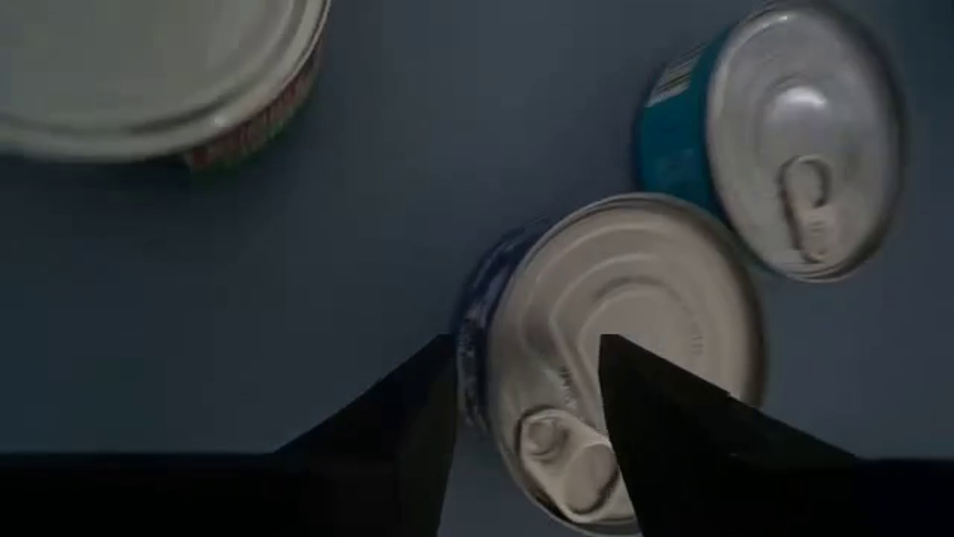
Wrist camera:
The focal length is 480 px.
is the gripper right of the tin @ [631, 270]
No.
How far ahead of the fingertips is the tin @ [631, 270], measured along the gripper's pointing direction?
~15 millimetres.
